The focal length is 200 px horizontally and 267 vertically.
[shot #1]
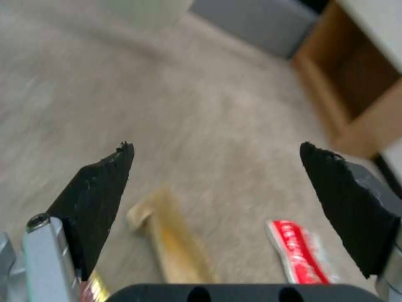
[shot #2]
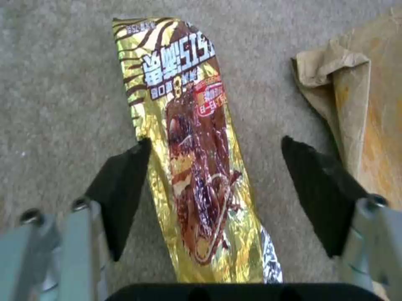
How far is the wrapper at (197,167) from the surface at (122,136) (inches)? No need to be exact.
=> Estimated: 2 in.
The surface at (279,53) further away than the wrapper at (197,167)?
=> yes
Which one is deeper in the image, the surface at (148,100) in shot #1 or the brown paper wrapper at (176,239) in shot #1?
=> The farther one is the surface at (148,100) in shot #1.
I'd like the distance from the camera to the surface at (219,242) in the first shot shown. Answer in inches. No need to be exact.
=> It's about 15 in away.
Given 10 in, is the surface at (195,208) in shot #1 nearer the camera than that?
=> no
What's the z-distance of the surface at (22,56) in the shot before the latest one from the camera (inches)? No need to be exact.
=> 15 in from the camera.
